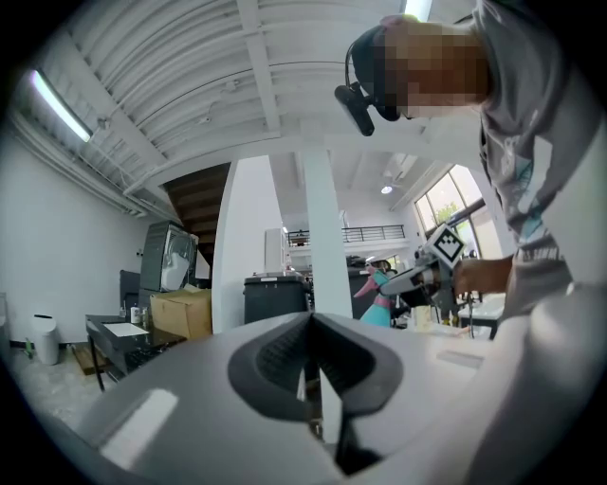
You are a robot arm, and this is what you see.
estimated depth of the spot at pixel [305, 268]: 6.4 m.
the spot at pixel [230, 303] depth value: 1.2 m.
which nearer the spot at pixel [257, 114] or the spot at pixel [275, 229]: The spot at pixel [257, 114].
